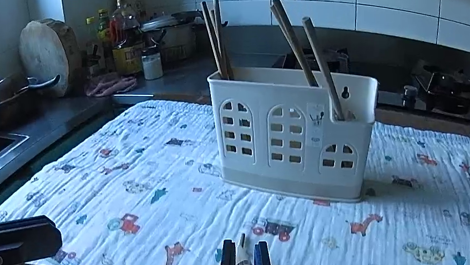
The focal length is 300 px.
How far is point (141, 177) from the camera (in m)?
0.43
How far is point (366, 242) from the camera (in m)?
0.29
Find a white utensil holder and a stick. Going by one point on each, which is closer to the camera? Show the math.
White utensil holder: at (280, 141), depth ≈ 34.3 cm
Stick: at (278, 9), depth ≈ 25.6 cm
Depths: 25.6 < 34.3
Answer: stick
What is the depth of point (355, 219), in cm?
32.6
